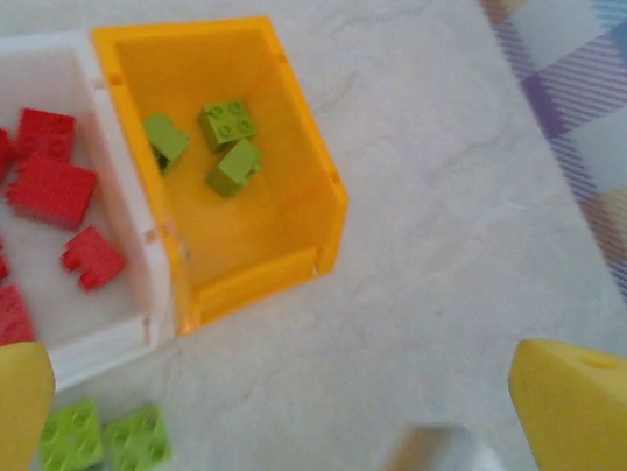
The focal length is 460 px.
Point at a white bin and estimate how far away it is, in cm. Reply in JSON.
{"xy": [132, 220], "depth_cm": 23.7}
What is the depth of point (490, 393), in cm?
39.0
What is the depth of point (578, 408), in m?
0.074
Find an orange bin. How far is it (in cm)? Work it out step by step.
Pixel: (307, 150)
Edge pixels: (192, 23), (271, 294)
Apparent size = √((271 − 192)² + (294 − 23)²) = 282 px
Physical size ≈ 17.9 cm
Depth = focal length × physical size ÷ apparent size = 460 × 17.9 ÷ 282 = 29.2 cm
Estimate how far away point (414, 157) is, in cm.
43.9
